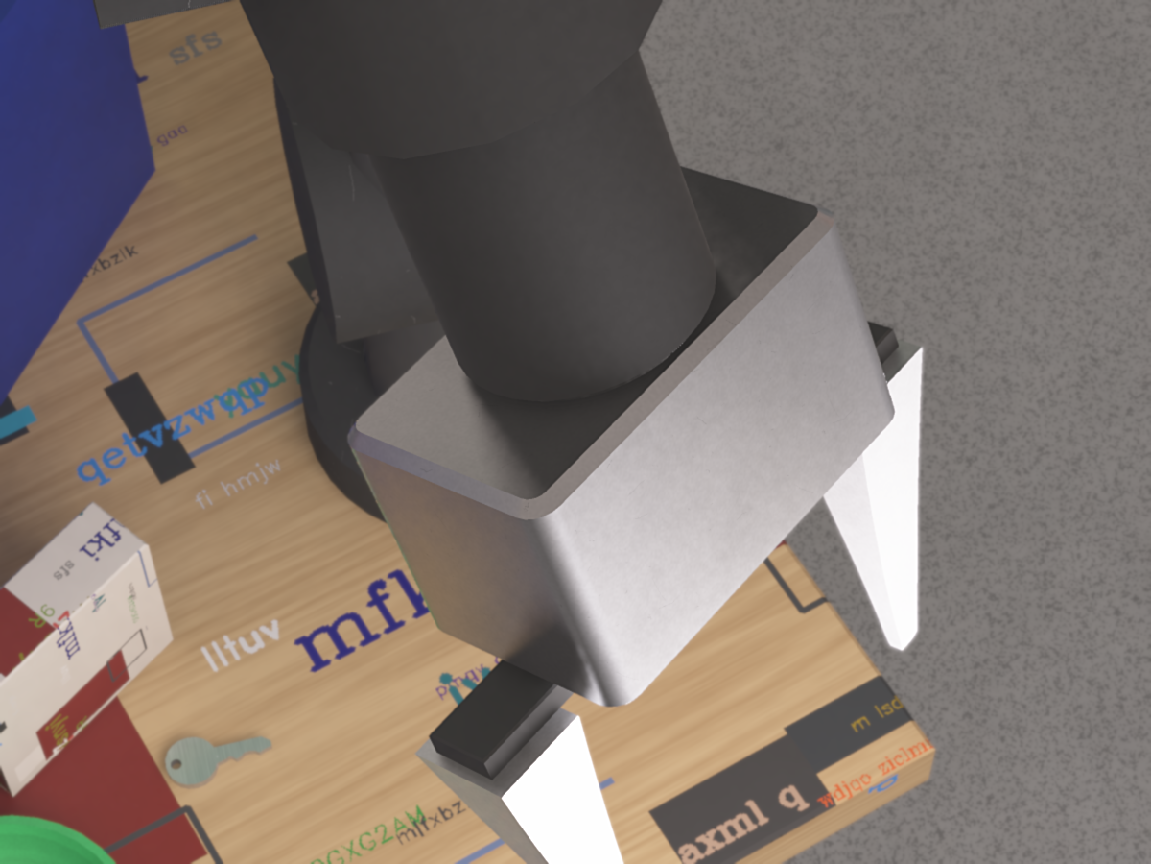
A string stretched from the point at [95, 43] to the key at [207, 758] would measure 26.7 cm.
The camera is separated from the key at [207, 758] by 107.5 cm.
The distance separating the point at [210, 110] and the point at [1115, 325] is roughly 85.6 cm.
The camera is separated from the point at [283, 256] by 119.0 cm.
